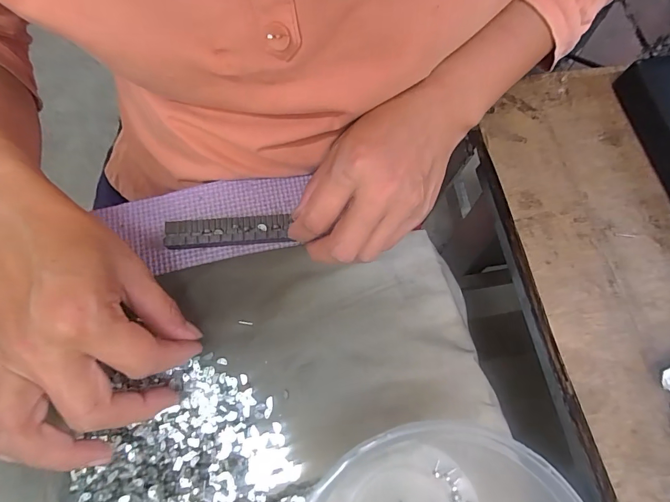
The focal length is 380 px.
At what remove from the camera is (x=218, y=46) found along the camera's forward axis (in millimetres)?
198

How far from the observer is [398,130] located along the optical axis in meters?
0.218

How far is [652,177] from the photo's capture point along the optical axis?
27.8 cm

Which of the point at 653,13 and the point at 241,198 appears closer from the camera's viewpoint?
the point at 241,198

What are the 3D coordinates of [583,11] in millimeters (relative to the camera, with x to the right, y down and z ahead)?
(157, -152, 241)

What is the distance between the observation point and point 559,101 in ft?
0.981

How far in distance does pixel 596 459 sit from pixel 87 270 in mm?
292

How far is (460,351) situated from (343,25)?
0.210 m

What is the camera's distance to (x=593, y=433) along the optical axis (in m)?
0.222

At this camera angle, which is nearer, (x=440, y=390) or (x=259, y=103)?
(x=259, y=103)

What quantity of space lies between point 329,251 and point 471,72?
0.143 m

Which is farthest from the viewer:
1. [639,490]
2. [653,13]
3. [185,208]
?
[653,13]

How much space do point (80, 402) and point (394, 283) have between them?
0.631ft

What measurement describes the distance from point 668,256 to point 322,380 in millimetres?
251

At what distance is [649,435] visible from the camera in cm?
22.2

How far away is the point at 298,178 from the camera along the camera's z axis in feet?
0.946

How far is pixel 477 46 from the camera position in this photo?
0.232 m

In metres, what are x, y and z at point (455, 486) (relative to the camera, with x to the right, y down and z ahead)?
(0.074, 0.145, 0.233)

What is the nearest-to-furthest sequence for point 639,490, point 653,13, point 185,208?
point 639,490, point 185,208, point 653,13

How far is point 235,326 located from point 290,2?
0.618 ft

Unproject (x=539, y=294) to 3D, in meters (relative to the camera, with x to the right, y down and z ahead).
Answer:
(0.133, 0.029, 0.246)

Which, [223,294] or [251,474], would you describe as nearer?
[251,474]

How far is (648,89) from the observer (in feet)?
0.915
